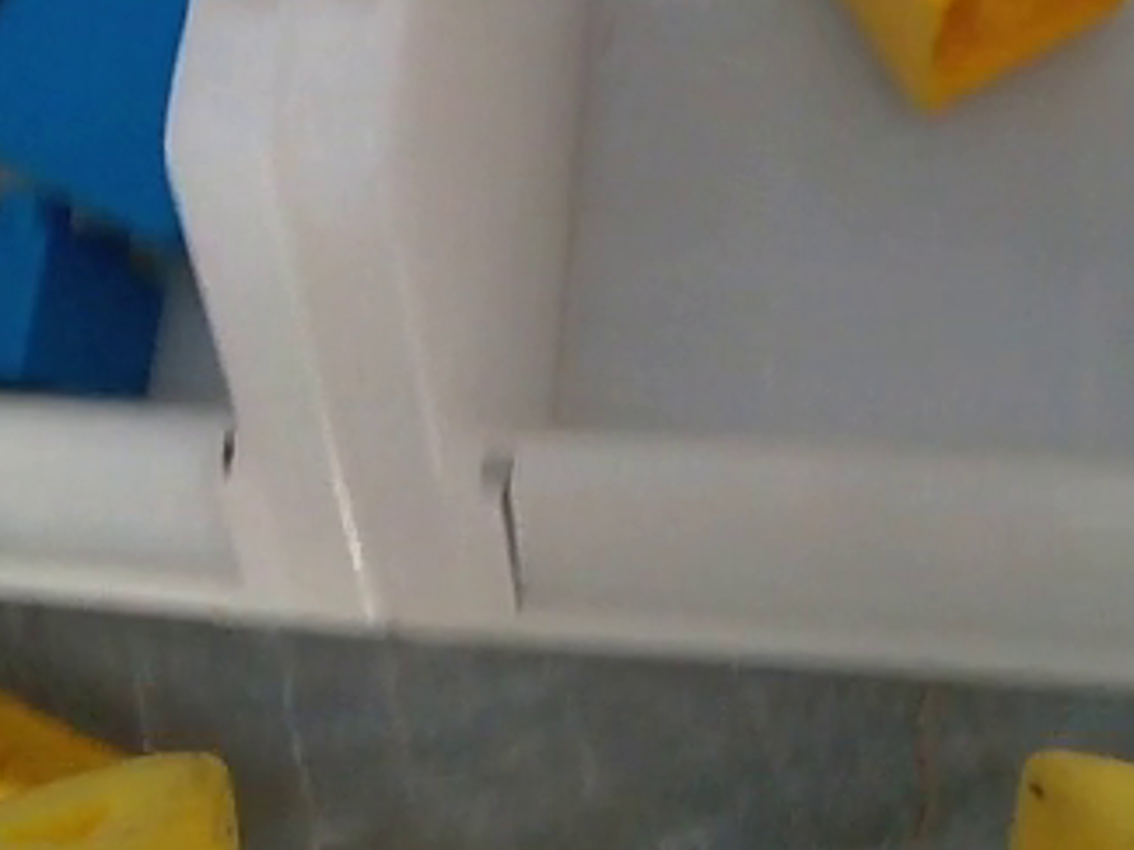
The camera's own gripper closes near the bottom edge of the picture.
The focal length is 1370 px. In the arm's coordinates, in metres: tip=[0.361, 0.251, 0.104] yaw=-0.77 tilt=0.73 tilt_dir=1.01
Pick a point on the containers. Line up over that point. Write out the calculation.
Containers: pixel (362, 180)
Where the gripper would land: (742, 751)
Gap right in the picture ≈ -0.023 m
Gap up in the picture ≈ 0.050 m
Picture right, in the arm's axes = (cos(yaw), sin(yaw)) = (cos(-0.77), sin(-0.77)) = (0.718, -0.696)
Picture up, in the arm's axes = (-sin(yaw), cos(yaw)) = (0.696, 0.718)
Move = gap right * picture right + gap up * picture up = -0.023 * (0.718, -0.696) + 0.050 * (0.696, 0.718) = (0.018, 0.052) m
Goal = tip + move = (0.361, 0.251) + (0.018, 0.052) = (0.379, 0.303) m
Distance to move = sqrt(0.018^2 + 0.052^2) = 0.055 m
Lined up before the move (within 0.02 m)? 0.055 >= 0.02, so no
